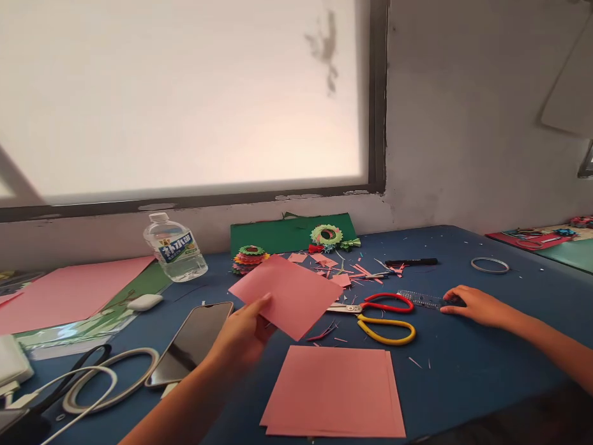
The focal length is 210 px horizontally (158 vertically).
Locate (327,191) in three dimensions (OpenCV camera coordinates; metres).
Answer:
(0.111, -0.147, 0.719)

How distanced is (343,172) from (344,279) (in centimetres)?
46.5

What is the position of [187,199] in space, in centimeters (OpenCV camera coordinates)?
(-32.4, -9.8, 74.3)

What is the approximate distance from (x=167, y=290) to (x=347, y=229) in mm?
515

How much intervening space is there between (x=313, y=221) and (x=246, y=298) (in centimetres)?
43.6

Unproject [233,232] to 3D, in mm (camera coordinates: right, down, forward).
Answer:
(-194, 43, 739)

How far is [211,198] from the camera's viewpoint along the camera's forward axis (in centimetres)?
73.7

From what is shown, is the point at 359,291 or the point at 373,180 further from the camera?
the point at 373,180

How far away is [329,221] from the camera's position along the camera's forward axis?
717 millimetres

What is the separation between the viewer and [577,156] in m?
0.672

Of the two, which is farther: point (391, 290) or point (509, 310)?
point (391, 290)

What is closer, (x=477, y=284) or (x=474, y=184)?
(x=477, y=284)

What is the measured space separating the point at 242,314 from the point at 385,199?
66.1cm

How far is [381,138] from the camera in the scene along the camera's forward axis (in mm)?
637

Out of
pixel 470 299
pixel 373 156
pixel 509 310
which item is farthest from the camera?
pixel 373 156

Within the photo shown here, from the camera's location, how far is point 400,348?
0.965 feet

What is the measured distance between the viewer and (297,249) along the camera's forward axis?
684 millimetres

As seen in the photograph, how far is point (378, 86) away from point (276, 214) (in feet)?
1.996

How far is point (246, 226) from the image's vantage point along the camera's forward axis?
2.434 ft

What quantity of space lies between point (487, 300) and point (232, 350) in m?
0.381

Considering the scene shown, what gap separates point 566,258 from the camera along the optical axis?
1.824ft

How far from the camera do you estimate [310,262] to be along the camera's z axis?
0.598 m

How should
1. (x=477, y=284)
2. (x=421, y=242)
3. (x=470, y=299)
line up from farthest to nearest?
(x=421, y=242)
(x=477, y=284)
(x=470, y=299)
